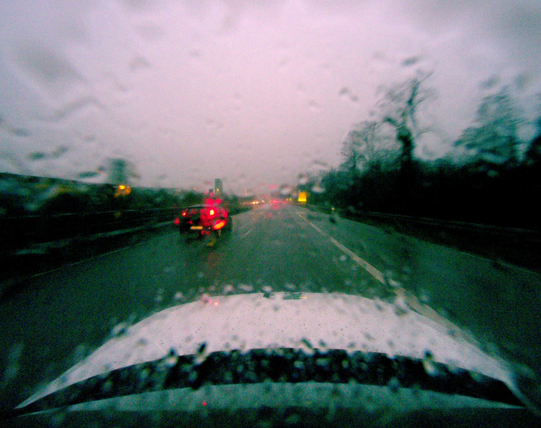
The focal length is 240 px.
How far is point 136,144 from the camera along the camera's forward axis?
10.4 meters

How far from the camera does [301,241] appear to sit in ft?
30.1

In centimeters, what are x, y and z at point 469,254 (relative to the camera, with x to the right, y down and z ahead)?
(574, 115, 686)

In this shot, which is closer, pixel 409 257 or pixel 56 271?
pixel 56 271

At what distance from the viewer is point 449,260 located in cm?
609

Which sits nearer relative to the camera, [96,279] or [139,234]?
[96,279]

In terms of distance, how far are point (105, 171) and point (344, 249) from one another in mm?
9867

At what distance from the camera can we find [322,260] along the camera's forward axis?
20.7ft

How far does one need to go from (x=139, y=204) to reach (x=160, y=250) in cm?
339

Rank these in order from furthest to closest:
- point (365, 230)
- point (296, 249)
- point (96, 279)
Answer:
1. point (365, 230)
2. point (296, 249)
3. point (96, 279)

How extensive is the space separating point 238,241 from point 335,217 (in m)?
22.0

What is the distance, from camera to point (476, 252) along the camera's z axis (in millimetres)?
6958

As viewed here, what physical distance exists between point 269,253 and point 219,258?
4.70ft

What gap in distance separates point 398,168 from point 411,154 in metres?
2.01

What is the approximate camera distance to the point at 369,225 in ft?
48.1

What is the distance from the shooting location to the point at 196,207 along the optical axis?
29.8ft

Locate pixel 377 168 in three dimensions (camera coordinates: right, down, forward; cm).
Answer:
(2079, -866, 4603)

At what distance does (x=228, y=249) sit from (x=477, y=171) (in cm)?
1488

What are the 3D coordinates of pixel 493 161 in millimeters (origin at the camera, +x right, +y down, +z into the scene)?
(12522, -2858, 12991)

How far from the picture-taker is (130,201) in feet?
34.7

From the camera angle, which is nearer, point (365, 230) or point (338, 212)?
point (365, 230)

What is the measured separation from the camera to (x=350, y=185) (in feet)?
198

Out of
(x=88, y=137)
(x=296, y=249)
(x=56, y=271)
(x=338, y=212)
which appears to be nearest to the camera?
(x=56, y=271)
